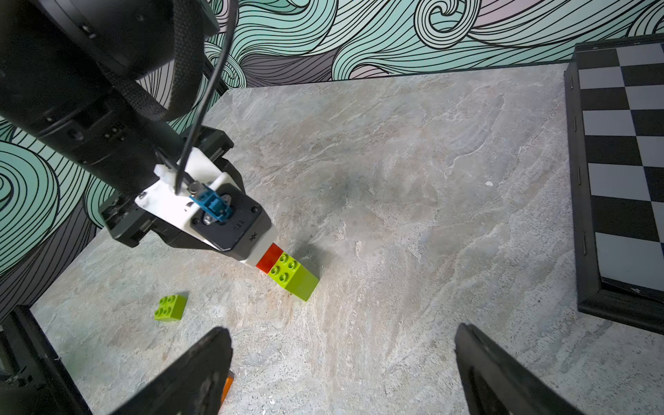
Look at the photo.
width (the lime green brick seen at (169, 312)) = 41 mm
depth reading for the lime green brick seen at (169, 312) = 347 mm
